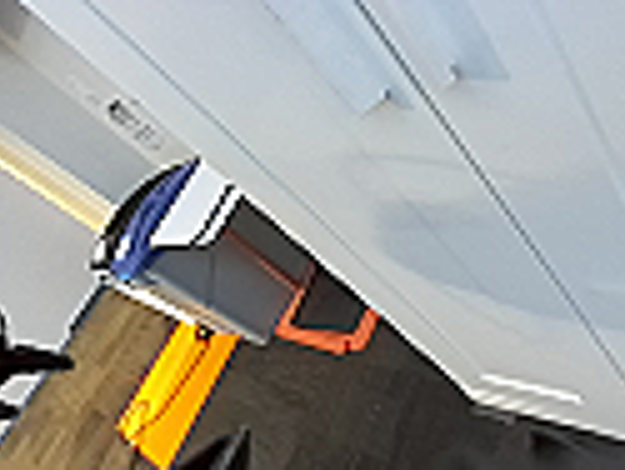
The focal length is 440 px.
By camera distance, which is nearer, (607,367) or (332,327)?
(607,367)

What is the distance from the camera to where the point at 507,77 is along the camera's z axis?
31.1 centimetres

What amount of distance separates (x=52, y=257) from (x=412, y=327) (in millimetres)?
1820

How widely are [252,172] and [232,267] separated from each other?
101.1 cm

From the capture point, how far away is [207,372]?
1.901 meters

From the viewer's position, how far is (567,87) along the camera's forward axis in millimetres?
295

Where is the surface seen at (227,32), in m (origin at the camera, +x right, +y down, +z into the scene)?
(-0.081, -0.193, 0.420)

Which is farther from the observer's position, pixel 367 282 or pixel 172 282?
pixel 172 282

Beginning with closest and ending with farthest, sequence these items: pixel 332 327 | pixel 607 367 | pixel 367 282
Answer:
pixel 607 367
pixel 367 282
pixel 332 327

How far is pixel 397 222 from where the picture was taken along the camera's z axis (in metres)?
0.568

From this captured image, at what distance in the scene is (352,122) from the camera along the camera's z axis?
17.11 inches

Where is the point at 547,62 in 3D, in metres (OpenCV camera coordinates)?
(0.157, -0.115, 0.287)

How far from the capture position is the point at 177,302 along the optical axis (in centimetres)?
167.3

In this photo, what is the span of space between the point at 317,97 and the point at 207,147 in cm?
26.5

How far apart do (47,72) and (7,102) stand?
0.174 m

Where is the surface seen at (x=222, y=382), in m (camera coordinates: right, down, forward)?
(-0.373, 0.613, 1.818)

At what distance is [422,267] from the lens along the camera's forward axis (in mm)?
643

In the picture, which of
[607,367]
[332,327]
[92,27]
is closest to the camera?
[92,27]

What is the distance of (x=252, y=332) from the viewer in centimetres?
169.8

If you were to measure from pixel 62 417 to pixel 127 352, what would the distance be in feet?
1.779

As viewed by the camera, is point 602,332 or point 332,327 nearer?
point 602,332

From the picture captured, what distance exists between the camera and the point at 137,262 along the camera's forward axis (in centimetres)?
143.5

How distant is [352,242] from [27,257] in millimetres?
1872
